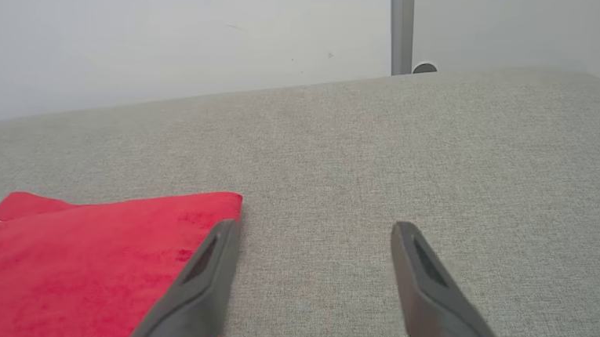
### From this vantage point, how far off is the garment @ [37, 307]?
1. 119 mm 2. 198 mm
2. 198 mm

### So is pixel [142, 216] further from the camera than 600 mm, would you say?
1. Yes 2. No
2. No

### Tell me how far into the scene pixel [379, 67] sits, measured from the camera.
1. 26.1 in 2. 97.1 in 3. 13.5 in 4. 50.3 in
1. 26.1 in

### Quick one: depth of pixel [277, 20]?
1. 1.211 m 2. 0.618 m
2. 0.618 m

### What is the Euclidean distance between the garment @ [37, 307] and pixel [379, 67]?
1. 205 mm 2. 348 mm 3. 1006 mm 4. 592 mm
4. 592 mm

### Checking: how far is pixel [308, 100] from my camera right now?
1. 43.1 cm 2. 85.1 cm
1. 43.1 cm

